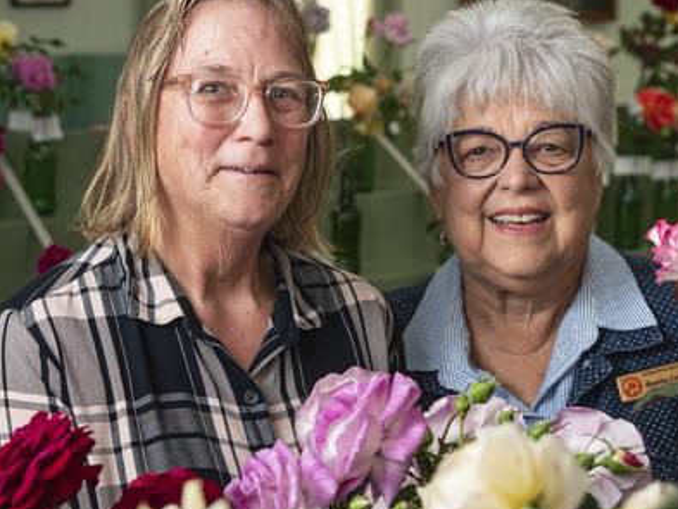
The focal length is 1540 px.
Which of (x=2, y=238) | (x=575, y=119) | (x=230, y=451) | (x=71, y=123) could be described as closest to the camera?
(x=230, y=451)

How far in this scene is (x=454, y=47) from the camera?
1.76 meters

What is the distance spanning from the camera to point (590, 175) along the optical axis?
1.78 m

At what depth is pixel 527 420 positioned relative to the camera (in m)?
1.71

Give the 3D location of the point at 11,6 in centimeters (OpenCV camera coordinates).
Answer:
(-163, -124, 761)

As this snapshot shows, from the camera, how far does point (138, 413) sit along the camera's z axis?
54.4 inches

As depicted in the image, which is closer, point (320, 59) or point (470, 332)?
point (470, 332)

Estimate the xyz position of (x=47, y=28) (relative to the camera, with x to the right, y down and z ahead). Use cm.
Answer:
(-148, -115, 779)

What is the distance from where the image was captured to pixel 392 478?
2.86 feet

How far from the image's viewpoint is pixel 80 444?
813 mm

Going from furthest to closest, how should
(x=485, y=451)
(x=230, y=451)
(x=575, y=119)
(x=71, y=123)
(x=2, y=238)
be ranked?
(x=71, y=123) > (x=2, y=238) > (x=575, y=119) > (x=230, y=451) > (x=485, y=451)

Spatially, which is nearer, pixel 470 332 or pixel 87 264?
pixel 87 264

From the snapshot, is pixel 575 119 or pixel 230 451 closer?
pixel 230 451

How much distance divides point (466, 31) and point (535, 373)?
0.40 meters

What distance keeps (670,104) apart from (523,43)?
2414 mm

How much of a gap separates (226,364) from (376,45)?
7591 millimetres

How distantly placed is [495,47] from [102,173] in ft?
1.54

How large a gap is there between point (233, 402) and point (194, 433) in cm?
6

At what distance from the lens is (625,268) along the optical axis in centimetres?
185

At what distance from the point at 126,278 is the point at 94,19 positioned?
670cm

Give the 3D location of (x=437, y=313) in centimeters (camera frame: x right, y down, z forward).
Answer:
(11, 7, 181)

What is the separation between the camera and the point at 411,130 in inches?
174

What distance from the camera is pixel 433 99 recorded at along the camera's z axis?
1.79 m
